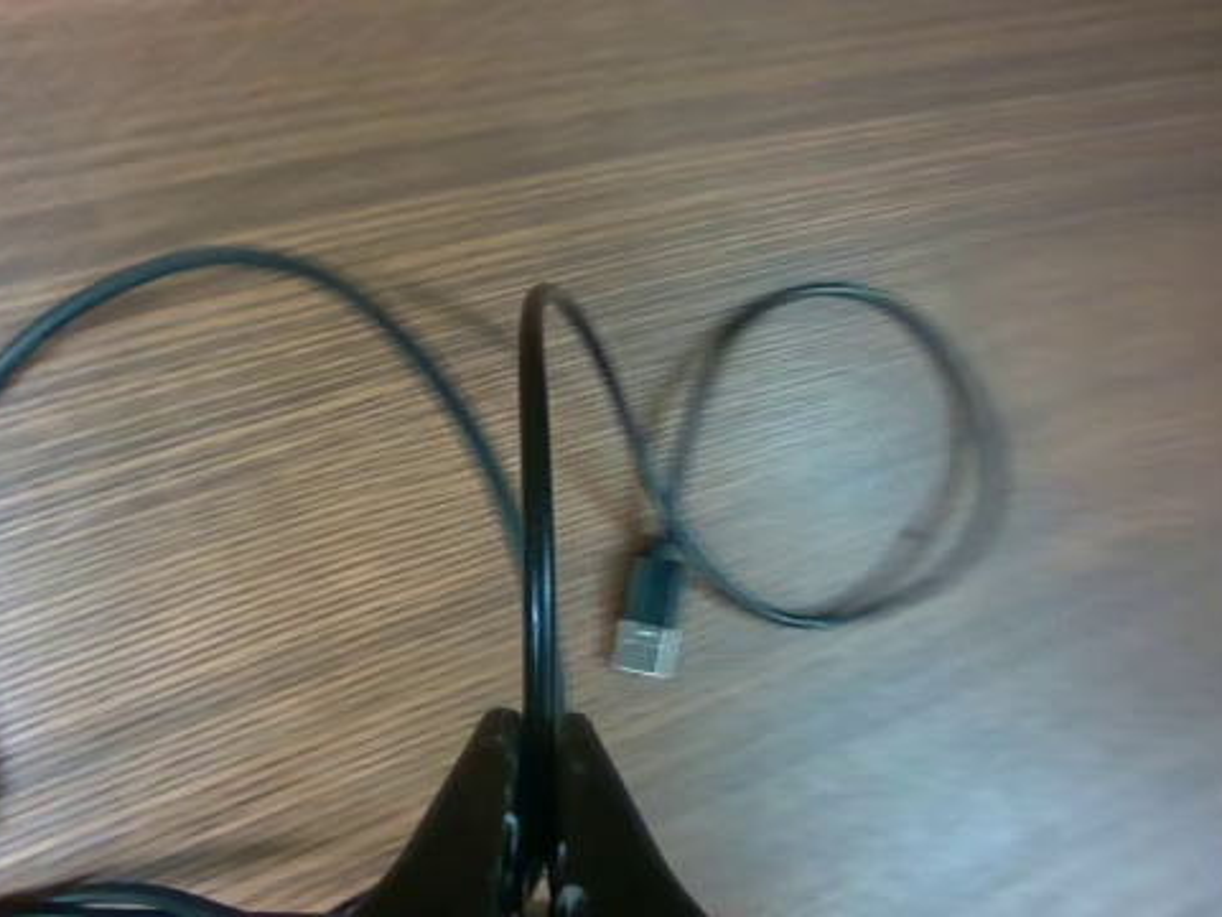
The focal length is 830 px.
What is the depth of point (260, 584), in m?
0.184
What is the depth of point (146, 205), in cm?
17.9
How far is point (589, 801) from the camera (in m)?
0.070
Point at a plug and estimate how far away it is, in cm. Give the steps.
Pixel: (647, 632)
Endpoints: (641, 674), (668, 540)
Size in pixels = sqrt((668 - 641)^2 + (674 - 540)^2) = 137 px
Actual size: about 3.5 cm
Distance from the camera = focal length * actual size / size in pixels = 830 * 3.5 / 137 = 21.2 cm
